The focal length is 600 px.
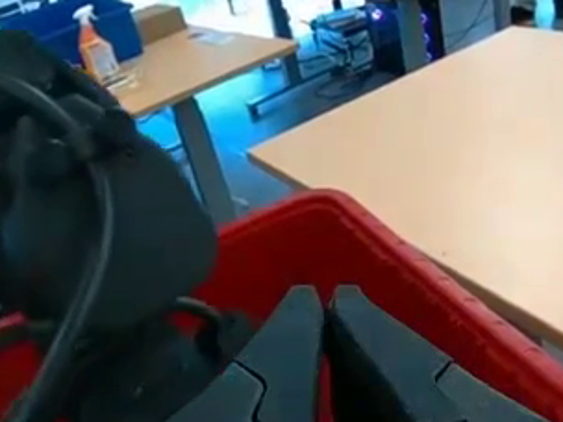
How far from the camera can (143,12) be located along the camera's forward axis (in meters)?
2.603

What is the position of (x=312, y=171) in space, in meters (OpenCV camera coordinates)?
(0.053, -0.069, 1.043)

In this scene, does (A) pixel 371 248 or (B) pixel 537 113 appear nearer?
(A) pixel 371 248

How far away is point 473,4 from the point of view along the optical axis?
11.305 ft

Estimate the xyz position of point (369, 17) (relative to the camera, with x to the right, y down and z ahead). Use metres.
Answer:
(0.518, -1.139, 3.539)

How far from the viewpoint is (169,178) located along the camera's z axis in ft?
0.685

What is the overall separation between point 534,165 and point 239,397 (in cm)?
90.5

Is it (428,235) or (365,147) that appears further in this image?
(365,147)

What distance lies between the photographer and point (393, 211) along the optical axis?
87.4 centimetres

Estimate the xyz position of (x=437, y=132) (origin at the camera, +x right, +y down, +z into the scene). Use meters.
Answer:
(0.272, -0.137, 1.048)

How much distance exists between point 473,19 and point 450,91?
246.9 cm

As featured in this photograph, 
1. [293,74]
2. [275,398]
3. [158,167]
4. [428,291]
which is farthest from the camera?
[293,74]

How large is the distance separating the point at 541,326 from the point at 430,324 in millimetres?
252

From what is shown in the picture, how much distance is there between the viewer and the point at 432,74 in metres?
1.289

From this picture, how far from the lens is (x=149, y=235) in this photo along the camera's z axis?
202mm

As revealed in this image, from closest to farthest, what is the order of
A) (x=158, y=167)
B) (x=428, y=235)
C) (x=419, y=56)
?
(x=158, y=167) < (x=428, y=235) < (x=419, y=56)

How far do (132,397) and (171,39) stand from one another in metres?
2.545

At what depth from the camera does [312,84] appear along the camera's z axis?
12.357 ft

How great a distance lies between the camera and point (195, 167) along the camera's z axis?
2.292 metres

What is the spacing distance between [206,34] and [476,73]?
1564 mm

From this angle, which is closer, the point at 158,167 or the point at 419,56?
the point at 158,167

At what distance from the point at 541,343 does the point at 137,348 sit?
0.540m

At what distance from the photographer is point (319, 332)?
3.33 inches
